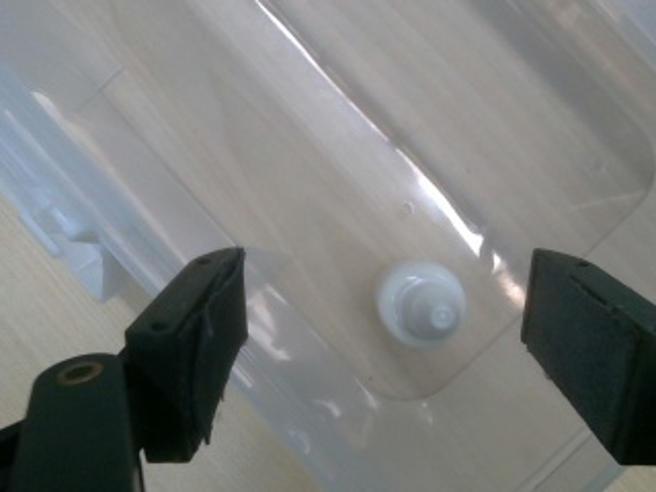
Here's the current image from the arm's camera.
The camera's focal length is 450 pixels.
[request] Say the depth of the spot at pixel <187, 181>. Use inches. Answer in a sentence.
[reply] In this image, the depth of the spot at pixel <187, 181> is roughly 8.5 inches.
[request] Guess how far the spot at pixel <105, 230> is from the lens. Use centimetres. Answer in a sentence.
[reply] The z-distance from the camera to the spot at pixel <105, 230> is 11.6 centimetres.
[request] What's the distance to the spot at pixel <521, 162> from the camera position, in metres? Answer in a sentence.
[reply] The range from the camera to the spot at pixel <521, 162> is 0.209 metres.
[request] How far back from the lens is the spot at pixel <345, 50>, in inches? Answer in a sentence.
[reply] The z-distance from the camera to the spot at pixel <345, 50> is 8.4 inches.
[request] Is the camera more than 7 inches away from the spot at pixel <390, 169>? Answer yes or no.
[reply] yes
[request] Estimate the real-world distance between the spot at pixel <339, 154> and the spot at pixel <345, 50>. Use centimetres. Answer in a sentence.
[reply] As the crow flies, the spot at pixel <339, 154> to the spot at pixel <345, 50> is 5.1 centimetres.
